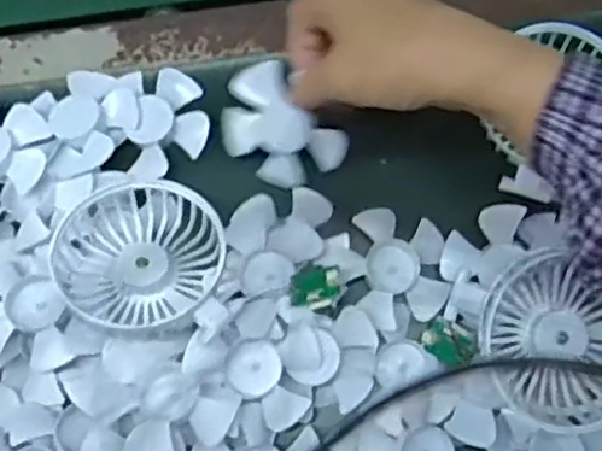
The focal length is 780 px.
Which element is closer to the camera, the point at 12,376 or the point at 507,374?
the point at 507,374

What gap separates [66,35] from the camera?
1.707ft

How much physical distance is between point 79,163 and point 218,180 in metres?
0.08

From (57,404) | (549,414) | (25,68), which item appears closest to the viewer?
(549,414)

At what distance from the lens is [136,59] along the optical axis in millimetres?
509

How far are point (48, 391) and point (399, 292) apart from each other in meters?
0.20

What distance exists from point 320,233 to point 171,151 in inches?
4.14

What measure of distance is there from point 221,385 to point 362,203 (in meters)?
0.14

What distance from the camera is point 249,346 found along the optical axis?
1.414ft

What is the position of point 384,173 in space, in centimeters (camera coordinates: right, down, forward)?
(5.2, -3.3, 47.9)

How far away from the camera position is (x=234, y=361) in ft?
1.41

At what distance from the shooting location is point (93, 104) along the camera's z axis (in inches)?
19.18

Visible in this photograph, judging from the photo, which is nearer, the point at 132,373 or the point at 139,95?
the point at 132,373

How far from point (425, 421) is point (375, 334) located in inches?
2.18

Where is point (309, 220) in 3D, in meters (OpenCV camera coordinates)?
(0.005, -0.003, 0.466)

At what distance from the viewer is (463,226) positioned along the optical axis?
0.45m

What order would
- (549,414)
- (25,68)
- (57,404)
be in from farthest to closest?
1. (25,68)
2. (57,404)
3. (549,414)

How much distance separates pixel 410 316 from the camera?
0.45m

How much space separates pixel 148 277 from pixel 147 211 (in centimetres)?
4.3

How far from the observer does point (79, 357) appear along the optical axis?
0.44 meters

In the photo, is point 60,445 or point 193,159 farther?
point 193,159

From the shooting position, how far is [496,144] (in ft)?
1.50

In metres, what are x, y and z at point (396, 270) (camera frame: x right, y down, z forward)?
(0.056, 0.027, 0.457)
